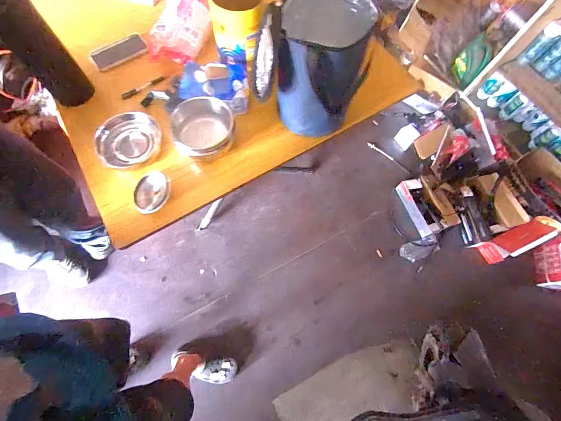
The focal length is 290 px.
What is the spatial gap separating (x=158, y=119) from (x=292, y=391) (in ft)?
3.521

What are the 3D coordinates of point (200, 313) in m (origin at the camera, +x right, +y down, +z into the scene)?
(-0.327, 0.417, 1.220)

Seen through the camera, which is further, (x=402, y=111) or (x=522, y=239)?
(x=402, y=111)

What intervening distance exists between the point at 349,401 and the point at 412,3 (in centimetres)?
203.2

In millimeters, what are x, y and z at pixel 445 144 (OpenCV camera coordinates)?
(823, -331, 1462)

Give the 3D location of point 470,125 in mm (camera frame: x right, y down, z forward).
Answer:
(1033, -464, 1589)

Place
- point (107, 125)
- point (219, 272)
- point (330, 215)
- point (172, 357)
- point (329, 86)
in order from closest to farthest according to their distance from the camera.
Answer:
point (329, 86)
point (107, 125)
point (172, 357)
point (219, 272)
point (330, 215)

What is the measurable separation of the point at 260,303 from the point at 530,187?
4.415 feet

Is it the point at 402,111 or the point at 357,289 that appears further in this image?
the point at 402,111

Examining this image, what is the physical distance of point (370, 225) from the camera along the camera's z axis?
4.729 ft

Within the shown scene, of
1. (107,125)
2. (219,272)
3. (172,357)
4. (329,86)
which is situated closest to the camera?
(329,86)

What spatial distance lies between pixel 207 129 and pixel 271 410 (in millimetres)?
1032

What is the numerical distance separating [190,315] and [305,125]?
913 mm

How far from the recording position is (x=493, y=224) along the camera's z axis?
1.412 metres

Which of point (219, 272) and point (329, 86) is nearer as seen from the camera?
point (329, 86)

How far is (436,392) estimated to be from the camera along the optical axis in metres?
0.920

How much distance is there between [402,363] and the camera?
120.0 cm

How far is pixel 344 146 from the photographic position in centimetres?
155.8

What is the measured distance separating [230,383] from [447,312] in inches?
38.51

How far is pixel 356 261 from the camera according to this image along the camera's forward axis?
1.389 meters

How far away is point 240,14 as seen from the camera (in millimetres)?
666

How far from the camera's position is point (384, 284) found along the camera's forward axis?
134.0 centimetres

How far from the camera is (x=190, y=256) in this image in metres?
1.299
